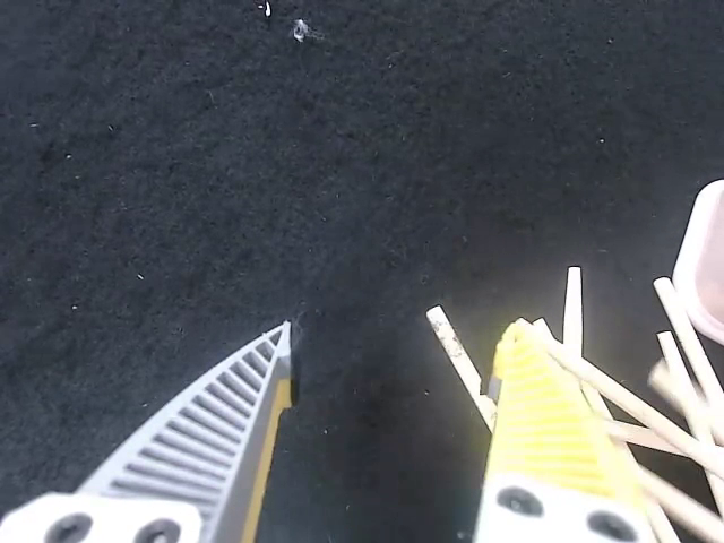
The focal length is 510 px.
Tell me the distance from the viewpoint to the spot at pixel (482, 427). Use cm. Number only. 16.8
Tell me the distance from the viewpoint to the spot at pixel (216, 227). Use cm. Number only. 18.5
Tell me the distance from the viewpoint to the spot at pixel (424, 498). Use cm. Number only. 15.9
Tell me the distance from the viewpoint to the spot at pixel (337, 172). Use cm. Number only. 19.8
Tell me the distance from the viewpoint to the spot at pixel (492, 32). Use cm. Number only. 23.3
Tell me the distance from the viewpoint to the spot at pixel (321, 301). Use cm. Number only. 17.9
